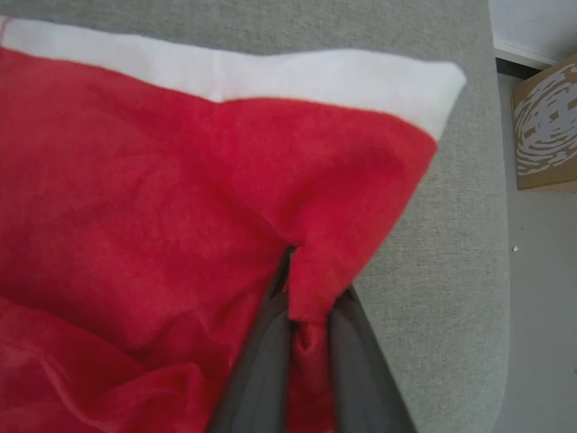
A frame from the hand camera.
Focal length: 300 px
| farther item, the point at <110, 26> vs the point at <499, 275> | point at <499, 275> |
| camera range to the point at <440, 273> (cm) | 17.6 |
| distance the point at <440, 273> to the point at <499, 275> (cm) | 5.2 |
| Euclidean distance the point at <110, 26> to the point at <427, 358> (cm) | 24.7 |
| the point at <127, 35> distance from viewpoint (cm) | 15.7 |
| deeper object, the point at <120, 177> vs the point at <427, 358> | point at <427, 358> |
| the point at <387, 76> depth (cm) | 18.4 |
